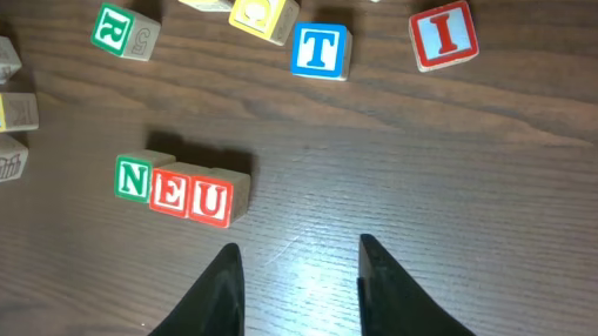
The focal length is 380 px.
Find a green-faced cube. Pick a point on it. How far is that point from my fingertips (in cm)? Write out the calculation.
Where the fingertips would meet: pixel (288, 272), depth ≈ 9.5 cm
Green-faced cube: pixel (126, 33), depth ≈ 25.6 cm
Ahead = object depth - fingertip depth = 25.6 - 9.5 = 16.1 cm
Right of the fingertips ≈ -10.9 cm
Down from the fingertips ≈ -10.1 cm
Distance = √(ahead² + right² + down²) = √(16.1² + (-10.9)² + (-10.1)²) = 21.9 cm
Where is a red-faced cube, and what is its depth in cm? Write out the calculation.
Pixel: (220, 193)
Opposite edges: (215, 225), (223, 169)
Size in pixels = √((223 - 215)² + (225 - 169)²) = 57 px
Real size ≈ 3.7 cm
Distance = focal length · real size / size in pixels = 380 · 3.7 / 57 = 24.7 cm
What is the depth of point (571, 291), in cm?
21.7
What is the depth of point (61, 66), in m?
0.31
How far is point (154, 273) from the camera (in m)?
0.30
